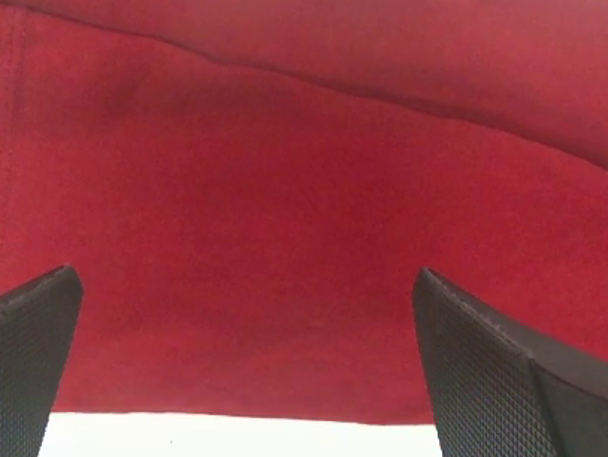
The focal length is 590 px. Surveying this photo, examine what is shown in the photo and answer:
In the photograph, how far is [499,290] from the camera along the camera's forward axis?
0.246 metres

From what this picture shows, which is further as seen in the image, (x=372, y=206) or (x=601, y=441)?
(x=372, y=206)

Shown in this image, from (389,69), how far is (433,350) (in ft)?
0.386

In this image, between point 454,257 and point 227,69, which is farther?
point 454,257

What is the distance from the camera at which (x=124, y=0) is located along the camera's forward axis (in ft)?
0.618

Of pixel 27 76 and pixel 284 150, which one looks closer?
pixel 27 76

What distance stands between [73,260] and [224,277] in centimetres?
5.6

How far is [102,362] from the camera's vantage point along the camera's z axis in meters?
0.223

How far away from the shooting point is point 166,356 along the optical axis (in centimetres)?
22.8

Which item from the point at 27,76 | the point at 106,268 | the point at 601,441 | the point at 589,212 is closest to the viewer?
the point at 601,441

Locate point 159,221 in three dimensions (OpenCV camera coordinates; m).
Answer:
(-0.054, -0.003, 0.215)

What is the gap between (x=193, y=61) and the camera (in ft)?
0.656

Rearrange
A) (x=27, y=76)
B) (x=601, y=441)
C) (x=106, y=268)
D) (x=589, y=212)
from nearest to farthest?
(x=601, y=441) → (x=27, y=76) → (x=106, y=268) → (x=589, y=212)

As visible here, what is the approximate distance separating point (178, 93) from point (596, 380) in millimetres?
162

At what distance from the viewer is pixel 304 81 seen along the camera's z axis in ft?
0.687

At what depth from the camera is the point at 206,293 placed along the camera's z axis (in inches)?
8.87

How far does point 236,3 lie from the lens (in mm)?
197

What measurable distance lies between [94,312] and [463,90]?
161 millimetres

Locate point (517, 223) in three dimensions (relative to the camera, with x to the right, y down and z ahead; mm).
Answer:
(84, -2, 238)

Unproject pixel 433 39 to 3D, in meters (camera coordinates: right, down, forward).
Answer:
(0.046, -0.068, 0.212)

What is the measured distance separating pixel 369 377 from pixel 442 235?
66 millimetres

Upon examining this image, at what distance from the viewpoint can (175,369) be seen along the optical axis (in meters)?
0.230
